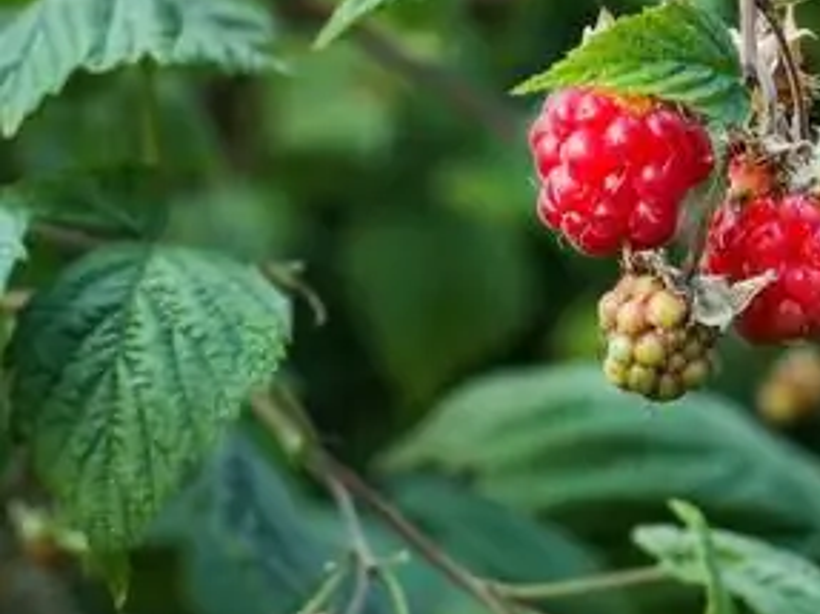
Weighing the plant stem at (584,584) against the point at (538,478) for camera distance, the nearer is the plant stem at (584,584).
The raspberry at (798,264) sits 0.42 m from the camera.
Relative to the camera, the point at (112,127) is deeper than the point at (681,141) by 0.24 m.
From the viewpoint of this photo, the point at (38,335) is 0.47 m away.
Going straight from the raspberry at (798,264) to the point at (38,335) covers 0.10 m.
